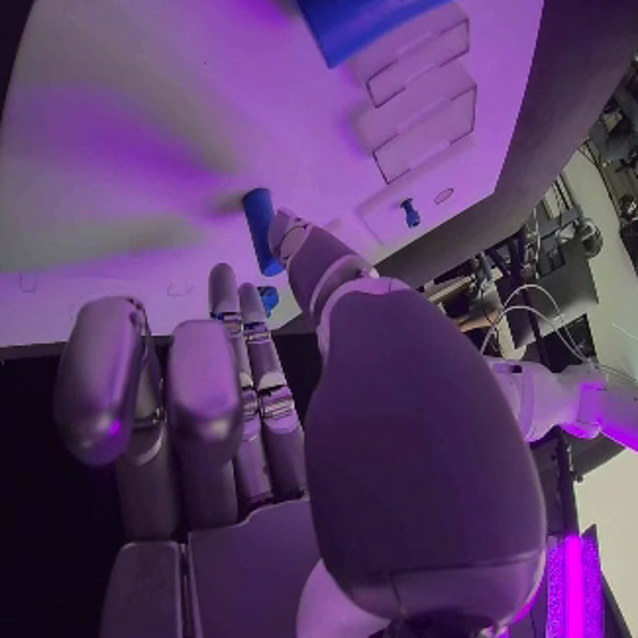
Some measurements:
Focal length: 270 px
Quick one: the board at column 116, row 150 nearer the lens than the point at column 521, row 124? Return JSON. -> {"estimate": true}
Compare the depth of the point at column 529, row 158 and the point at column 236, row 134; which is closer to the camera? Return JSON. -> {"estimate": "point at column 236, row 134"}
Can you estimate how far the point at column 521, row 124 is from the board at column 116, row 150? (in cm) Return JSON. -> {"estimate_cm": 30.6}
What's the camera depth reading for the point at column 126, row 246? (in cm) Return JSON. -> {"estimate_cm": 13.7}
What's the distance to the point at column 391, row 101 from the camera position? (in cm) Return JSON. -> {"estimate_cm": 11.5}
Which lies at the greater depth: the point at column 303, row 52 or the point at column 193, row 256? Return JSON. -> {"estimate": "point at column 193, row 256"}
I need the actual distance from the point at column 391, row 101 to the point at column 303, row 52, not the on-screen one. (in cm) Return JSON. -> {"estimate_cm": 4.9}
